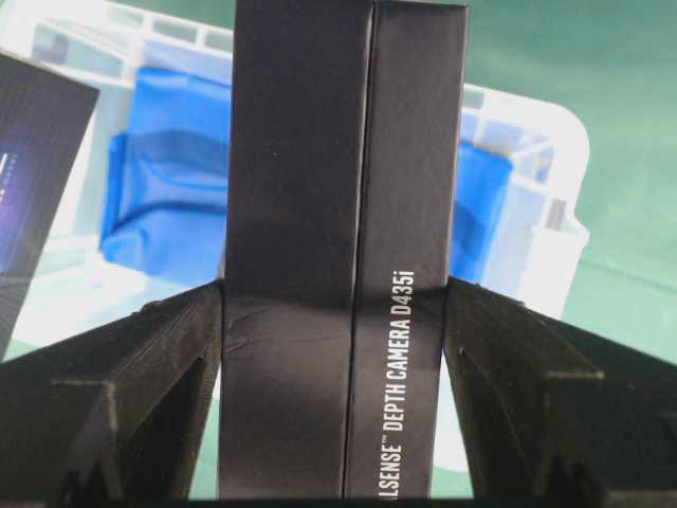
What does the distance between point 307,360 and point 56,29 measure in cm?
33.8

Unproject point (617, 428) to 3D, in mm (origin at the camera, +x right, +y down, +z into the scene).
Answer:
(33, 19, 81)

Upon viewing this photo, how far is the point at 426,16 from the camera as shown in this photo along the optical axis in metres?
0.135

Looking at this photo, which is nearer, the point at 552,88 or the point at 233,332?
the point at 233,332

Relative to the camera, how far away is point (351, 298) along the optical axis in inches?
5.76

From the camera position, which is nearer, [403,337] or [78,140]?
[403,337]

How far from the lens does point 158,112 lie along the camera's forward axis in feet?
1.689

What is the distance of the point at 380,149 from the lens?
0.141 meters

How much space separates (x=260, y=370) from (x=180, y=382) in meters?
0.024

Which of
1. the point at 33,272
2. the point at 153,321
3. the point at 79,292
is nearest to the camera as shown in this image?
the point at 153,321

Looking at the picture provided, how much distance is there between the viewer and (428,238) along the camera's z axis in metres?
0.144

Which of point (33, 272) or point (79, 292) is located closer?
point (33, 272)

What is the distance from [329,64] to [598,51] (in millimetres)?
393

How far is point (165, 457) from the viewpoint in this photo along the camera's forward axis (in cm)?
12.2

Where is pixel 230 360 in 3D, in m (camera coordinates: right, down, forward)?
(-0.023, 0.021, 0.149)

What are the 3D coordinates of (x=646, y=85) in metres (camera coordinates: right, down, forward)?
(0.213, -0.122, 0.468)

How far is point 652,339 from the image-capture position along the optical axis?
19.28 inches

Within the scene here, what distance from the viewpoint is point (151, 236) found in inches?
20.58

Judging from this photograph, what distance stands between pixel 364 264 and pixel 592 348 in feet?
0.177

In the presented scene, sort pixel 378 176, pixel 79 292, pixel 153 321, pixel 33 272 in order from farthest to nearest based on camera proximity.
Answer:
pixel 79 292
pixel 33 272
pixel 378 176
pixel 153 321

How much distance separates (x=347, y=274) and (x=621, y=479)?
78 mm

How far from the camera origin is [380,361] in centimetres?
15.0

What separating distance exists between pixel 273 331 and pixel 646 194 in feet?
1.335
